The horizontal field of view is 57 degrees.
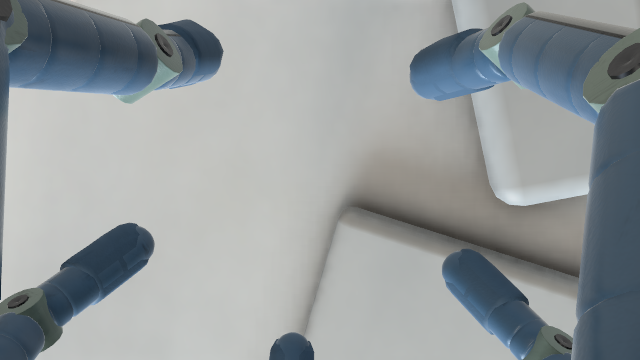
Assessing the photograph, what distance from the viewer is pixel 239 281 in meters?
0.365

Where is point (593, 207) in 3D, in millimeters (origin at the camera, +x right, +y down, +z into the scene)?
(29, 3, 62)

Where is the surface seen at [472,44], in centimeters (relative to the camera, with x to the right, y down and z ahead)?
(3.3, -3.0, 12.8)

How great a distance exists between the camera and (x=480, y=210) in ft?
1.067

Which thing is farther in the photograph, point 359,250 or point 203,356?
point 203,356

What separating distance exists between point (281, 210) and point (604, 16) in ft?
0.643

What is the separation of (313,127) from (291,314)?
119 millimetres

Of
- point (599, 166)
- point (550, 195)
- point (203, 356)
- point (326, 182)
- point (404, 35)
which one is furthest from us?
point (203, 356)

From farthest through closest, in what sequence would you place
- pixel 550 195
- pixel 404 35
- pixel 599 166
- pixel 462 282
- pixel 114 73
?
pixel 404 35, pixel 550 195, pixel 462 282, pixel 114 73, pixel 599 166

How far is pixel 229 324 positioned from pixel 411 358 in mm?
118

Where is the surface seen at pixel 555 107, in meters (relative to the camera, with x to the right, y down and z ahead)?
(0.111, -0.034, 0.276)

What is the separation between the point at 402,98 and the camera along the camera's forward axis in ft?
1.044

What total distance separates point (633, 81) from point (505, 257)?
10.26 inches

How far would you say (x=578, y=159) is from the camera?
0.280 meters

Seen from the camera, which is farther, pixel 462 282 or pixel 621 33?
pixel 462 282

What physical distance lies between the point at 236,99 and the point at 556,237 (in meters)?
0.195

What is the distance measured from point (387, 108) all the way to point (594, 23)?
0.231 metres

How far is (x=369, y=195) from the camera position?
33.5 cm

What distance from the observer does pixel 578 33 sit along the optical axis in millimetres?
90

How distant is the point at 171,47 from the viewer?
119mm

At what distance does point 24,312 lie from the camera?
0.471ft

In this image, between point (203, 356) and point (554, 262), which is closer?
point (554, 262)

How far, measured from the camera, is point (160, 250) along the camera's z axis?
0.370m
